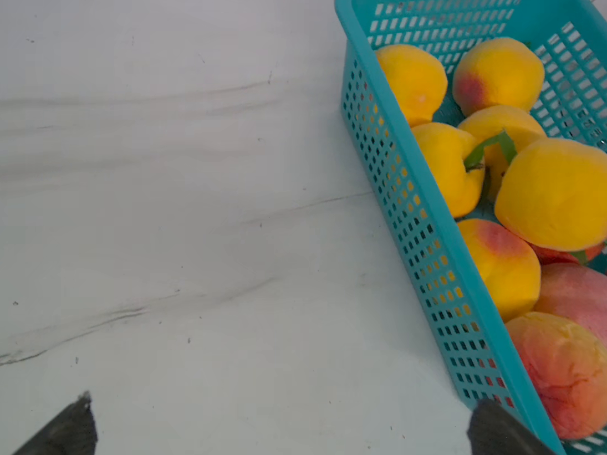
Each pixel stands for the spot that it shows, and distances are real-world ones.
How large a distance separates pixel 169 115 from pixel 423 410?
0.985 ft

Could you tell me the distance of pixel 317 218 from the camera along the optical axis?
32.2cm

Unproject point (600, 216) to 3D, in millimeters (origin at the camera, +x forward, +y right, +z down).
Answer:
(258, 188, -7)

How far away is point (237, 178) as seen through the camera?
312 mm

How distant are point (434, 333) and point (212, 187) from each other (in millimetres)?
209

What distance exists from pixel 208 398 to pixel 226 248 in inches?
3.94

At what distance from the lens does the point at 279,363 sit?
0.904 feet

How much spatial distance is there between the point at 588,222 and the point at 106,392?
328 mm

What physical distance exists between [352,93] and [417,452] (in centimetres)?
26.6

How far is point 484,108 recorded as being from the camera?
369 millimetres

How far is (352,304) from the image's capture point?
30.6cm

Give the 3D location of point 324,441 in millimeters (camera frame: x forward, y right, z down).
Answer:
(268, 12, 137)

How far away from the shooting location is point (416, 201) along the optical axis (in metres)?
0.273

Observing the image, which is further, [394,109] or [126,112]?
[126,112]

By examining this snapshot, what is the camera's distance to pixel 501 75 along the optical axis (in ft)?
1.169

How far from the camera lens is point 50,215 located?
0.258 m

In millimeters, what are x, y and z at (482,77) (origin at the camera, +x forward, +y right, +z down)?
(361, 166, -133)

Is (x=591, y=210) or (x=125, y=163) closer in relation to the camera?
(x=591, y=210)

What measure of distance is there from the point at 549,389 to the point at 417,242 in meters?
0.110

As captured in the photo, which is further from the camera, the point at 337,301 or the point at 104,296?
the point at 337,301

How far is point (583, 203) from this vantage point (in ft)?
0.843
